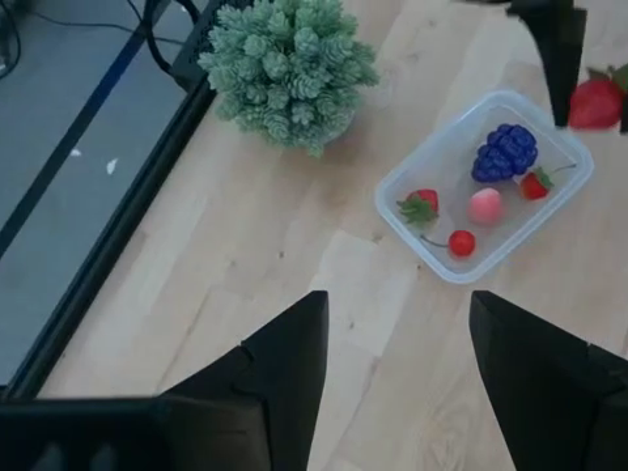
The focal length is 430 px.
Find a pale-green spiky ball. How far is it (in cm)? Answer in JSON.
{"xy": [287, 64], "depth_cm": 34.3}
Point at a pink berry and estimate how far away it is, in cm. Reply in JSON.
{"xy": [484, 203], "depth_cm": 39.0}
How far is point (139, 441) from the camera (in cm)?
3.5
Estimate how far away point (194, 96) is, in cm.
48.5
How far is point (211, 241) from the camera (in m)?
0.45
